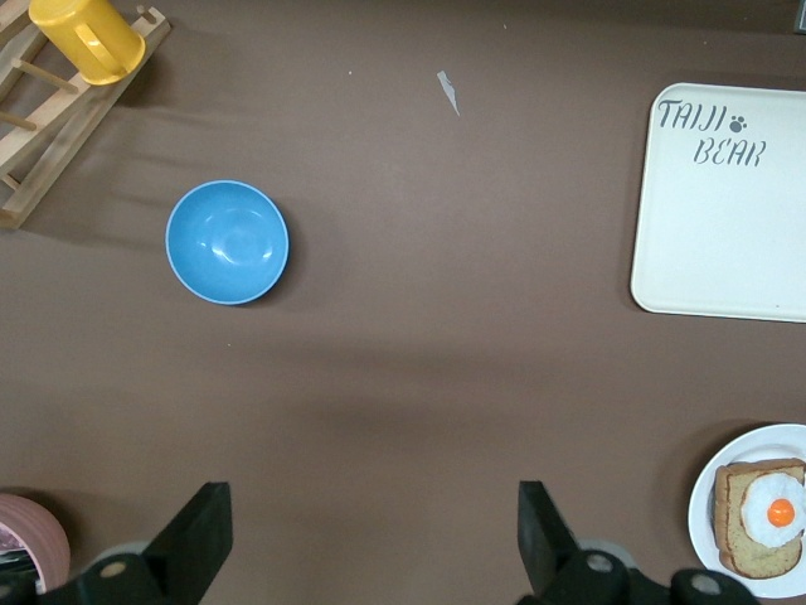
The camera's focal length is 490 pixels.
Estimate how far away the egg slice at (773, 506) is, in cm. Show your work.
True size ~ 9.0 cm
Edge pixels: (773, 473), (773, 547)
Apparent size = 547 - 473 = 74 px
Depth = focal length * true size / apparent size = 490 * 9.0 / 74 = 59.6 cm
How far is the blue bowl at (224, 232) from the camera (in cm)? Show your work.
True size ~ 13.5 cm
Edge pixels: (226, 180), (226, 304)
Apparent size = 304 - 180 = 124 px
Depth = focal length * true size / apparent size = 490 * 13.5 / 124 = 53.3 cm
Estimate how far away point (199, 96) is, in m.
0.56
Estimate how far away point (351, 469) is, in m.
0.61
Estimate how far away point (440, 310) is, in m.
0.59
